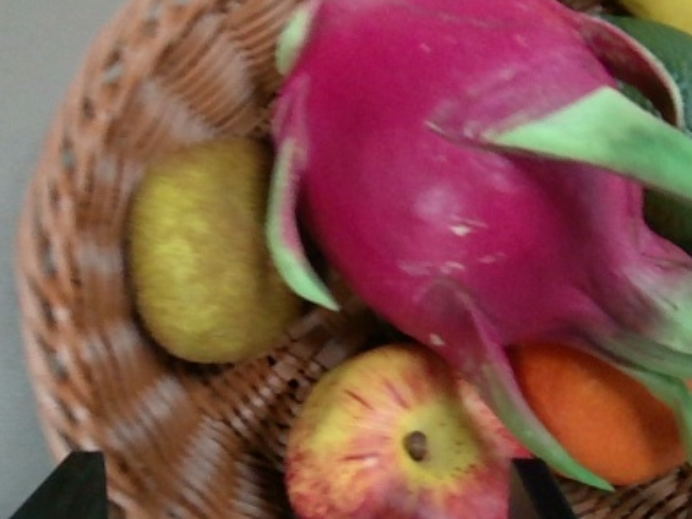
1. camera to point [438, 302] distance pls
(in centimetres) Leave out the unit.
17.5
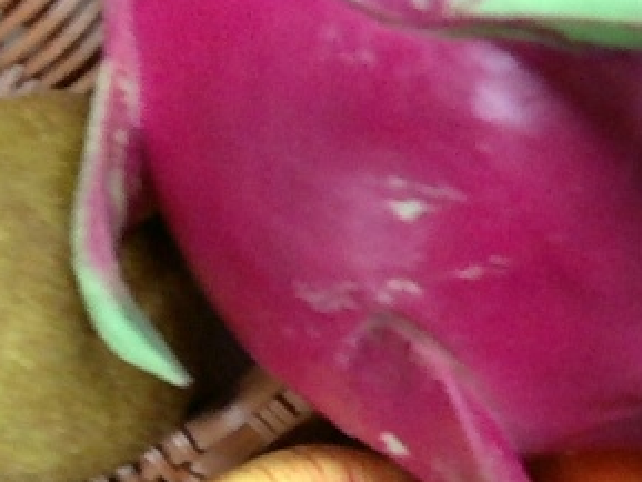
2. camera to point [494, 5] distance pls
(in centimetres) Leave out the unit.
9.5
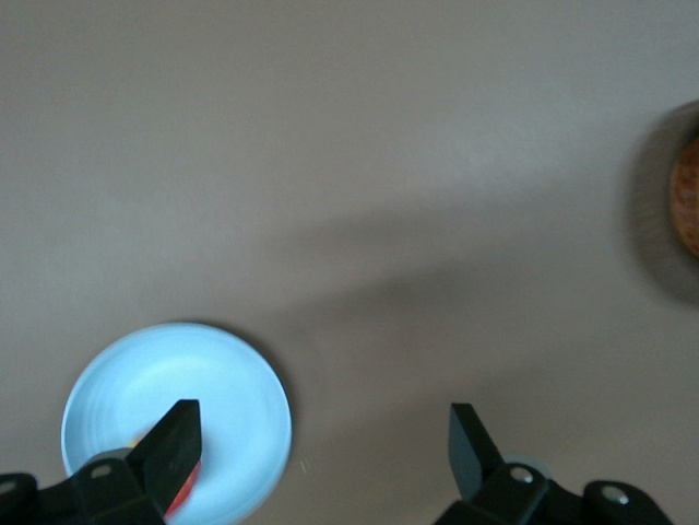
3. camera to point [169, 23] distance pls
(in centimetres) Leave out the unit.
38.6
